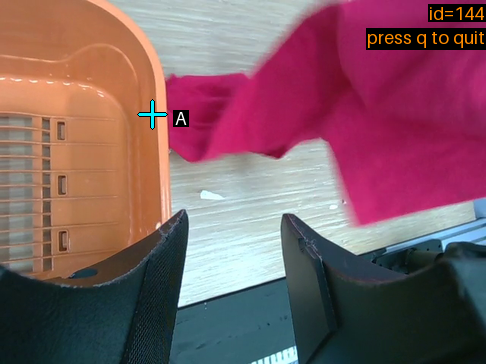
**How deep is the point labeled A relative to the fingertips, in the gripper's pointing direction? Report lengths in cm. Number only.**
12.8

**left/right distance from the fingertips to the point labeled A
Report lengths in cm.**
left by 7.4

